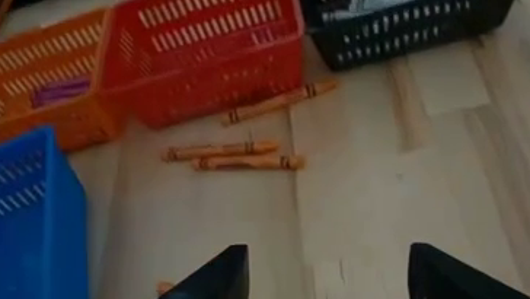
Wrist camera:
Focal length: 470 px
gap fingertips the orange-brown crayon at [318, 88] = 0.255 m
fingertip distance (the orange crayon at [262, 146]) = 0.225 m
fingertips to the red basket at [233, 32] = left 0.057 m, up 0.033 m and forward 0.336 m
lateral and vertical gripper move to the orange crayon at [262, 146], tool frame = left 0.027 m and down 0.037 m
